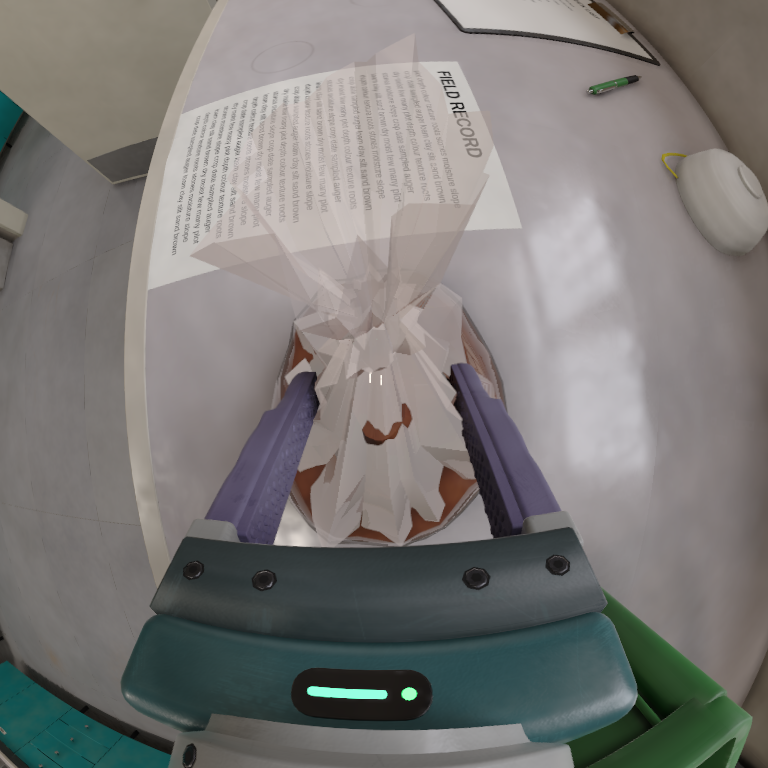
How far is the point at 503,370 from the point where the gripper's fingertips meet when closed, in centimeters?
8.6

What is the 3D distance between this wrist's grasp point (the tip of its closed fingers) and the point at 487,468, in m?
0.081

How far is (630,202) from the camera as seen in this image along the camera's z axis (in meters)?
0.216

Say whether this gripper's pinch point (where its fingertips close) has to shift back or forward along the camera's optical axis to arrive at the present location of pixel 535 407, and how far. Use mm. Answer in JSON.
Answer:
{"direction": "forward", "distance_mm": 38}

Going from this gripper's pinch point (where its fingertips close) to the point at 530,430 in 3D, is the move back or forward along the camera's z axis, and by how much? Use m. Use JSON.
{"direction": "forward", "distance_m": 0.037}

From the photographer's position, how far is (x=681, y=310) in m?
0.206

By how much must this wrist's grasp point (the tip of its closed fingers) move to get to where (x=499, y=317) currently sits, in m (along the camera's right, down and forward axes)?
(0.074, -0.042, 0.044)

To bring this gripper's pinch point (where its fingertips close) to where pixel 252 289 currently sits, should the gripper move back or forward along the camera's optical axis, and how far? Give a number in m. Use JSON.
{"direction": "forward", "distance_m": 0.054}

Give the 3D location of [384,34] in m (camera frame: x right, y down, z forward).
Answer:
(0.001, -0.379, 0.245)

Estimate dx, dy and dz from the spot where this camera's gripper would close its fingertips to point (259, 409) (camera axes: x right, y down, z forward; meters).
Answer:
(-0.080, 0.017, 0.046)

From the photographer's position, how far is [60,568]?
106.1cm

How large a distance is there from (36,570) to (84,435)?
1.083 m

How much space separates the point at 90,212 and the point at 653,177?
2.158 metres

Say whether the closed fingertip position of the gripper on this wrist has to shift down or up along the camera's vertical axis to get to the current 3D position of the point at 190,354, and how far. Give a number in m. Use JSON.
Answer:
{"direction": "up", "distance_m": 0.020}

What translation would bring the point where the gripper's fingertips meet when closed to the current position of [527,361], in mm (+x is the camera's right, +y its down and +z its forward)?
(91, -14, 41)

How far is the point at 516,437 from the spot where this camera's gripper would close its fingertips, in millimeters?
78

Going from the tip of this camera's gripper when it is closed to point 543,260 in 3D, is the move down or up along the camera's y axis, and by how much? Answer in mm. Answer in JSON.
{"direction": "up", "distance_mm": 85}

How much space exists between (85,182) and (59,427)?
1377 millimetres

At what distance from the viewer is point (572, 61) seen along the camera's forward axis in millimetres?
234

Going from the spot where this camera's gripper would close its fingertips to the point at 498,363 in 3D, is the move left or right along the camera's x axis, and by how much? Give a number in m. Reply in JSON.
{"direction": "right", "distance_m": 0.071}
